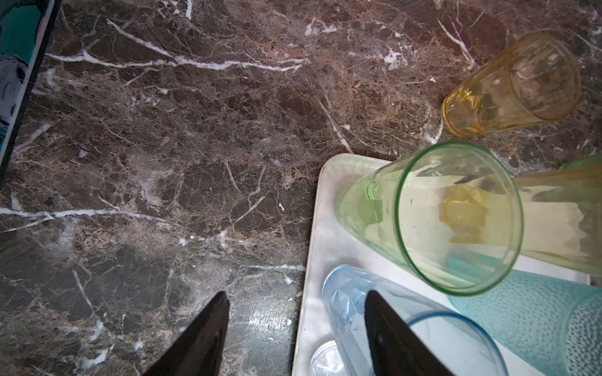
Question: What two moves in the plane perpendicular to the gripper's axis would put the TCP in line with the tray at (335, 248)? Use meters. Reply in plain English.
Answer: To line the gripper up with the tray at (335, 248) in its own frame, it should move 0.050 m right and 0.092 m down.

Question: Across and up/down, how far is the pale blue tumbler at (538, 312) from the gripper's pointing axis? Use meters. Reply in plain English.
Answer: To center the pale blue tumbler at (538, 312) on the tool axis, the gripper moves 0.198 m right and 0.078 m down.

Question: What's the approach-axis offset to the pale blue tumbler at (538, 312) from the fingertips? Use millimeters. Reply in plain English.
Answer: Projected onto the approach axis, the distance from the fingertips to the pale blue tumbler at (538, 312) comes to 45 mm.

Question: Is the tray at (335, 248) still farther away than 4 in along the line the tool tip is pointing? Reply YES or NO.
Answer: YES

